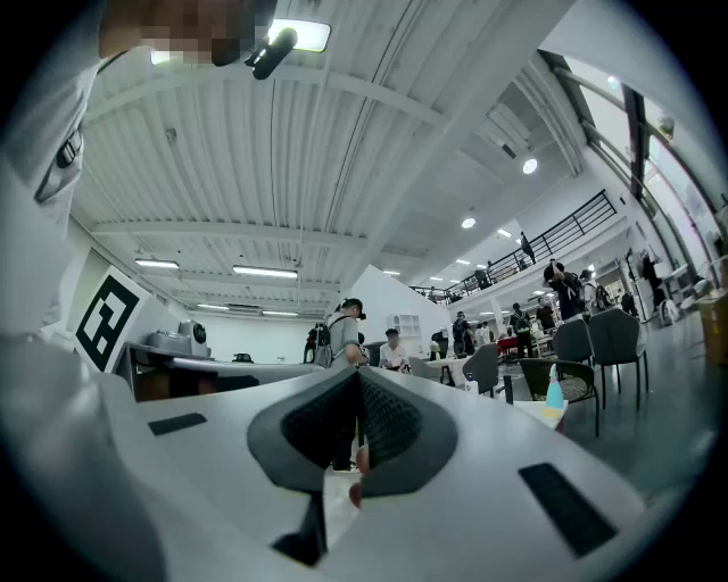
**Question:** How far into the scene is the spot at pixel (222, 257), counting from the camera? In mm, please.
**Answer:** 2796 mm

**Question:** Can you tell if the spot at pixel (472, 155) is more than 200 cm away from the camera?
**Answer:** yes

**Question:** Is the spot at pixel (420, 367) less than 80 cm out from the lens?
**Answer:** no

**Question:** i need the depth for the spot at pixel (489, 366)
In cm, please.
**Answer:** 118.6 cm

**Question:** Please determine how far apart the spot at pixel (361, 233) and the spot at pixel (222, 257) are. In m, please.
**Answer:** 2.718 m

